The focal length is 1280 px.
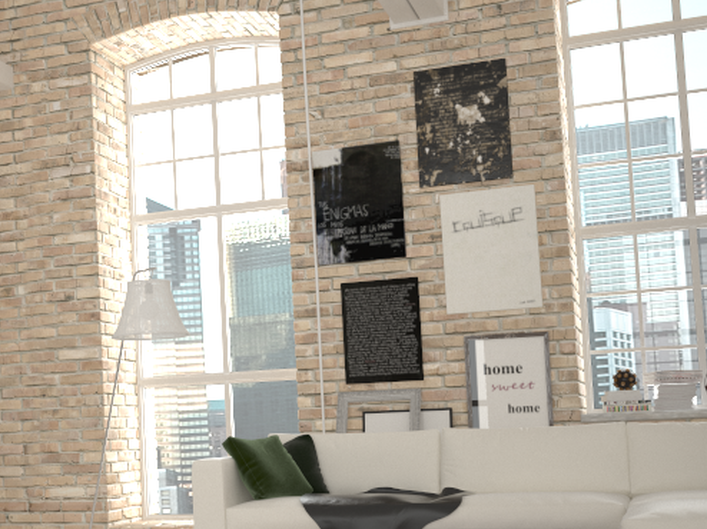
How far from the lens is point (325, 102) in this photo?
8922 mm

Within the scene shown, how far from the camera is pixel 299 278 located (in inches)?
348

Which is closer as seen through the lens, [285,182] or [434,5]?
[434,5]

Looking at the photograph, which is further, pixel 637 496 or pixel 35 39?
pixel 35 39

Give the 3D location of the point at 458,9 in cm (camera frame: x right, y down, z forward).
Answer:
(65, -166, 880)

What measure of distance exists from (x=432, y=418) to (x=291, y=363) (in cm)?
141

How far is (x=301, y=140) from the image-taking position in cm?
894

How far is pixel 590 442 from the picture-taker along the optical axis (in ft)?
23.0

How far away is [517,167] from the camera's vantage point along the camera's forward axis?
859 centimetres

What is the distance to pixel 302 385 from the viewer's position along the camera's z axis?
873 cm

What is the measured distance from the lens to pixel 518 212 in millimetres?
8528

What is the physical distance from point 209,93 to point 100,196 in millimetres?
1216

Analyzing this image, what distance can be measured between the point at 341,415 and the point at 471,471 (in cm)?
166

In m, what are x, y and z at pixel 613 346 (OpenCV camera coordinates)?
(1.69, 0.56, 9.02)

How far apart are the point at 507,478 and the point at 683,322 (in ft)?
8.06

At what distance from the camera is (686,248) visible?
9.00 m

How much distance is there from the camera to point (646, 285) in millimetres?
9023

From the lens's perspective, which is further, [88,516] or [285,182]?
[285,182]

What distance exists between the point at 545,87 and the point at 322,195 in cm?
155

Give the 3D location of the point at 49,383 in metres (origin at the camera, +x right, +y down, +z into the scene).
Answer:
(-2.21, 0.87, 9.16)

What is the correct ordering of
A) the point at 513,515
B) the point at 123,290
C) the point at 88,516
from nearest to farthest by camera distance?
the point at 513,515, the point at 88,516, the point at 123,290

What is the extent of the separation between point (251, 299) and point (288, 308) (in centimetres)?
29

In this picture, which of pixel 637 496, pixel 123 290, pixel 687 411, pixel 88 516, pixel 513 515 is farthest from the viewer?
pixel 123 290
